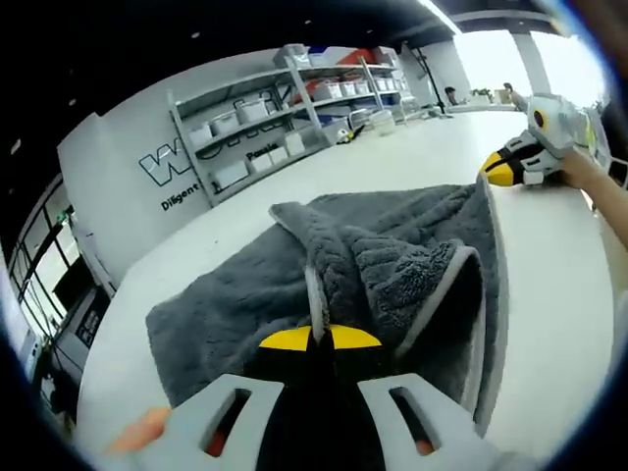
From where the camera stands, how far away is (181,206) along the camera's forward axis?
2.099 meters

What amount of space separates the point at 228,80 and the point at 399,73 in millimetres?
3900

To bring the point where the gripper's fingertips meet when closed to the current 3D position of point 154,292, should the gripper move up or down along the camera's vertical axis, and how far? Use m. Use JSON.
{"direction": "down", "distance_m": 0.070}

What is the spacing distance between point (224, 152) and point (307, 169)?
6.804 ft

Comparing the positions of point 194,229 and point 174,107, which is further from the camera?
point 174,107

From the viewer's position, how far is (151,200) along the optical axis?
72.83 inches

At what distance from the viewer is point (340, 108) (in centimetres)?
313.7

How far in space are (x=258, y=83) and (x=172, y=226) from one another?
207.8 centimetres

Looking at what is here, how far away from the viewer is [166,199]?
6.467 feet

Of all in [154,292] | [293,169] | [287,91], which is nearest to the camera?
[154,292]

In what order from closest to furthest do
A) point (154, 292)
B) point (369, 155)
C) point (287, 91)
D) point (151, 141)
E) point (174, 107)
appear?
point (154, 292) < point (369, 155) < point (174, 107) < point (151, 141) < point (287, 91)

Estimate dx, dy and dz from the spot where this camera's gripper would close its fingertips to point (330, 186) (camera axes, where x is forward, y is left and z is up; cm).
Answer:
(32.6, -2.9, 15.6)

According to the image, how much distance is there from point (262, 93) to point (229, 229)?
9.297 feet

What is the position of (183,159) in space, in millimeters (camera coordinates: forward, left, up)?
(2016, 1625, 913)

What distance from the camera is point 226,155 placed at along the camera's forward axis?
2.314 m

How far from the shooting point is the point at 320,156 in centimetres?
96.8

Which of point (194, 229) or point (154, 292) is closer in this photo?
point (154, 292)

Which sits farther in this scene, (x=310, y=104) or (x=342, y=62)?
(x=342, y=62)

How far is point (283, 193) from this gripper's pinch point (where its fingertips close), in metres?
0.471

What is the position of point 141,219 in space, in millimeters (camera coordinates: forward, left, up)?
(1788, 2077, 185)

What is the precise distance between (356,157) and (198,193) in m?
2.245

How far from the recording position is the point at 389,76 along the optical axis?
3525 mm

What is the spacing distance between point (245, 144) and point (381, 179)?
2.561m

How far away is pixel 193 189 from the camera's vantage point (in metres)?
2.162

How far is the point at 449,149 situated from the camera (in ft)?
1.324

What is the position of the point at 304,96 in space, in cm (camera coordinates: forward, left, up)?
(208.5, 16.3, 164.8)

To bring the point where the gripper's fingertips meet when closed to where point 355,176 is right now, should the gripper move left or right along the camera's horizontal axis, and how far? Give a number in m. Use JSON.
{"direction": "right", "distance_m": 0.087}
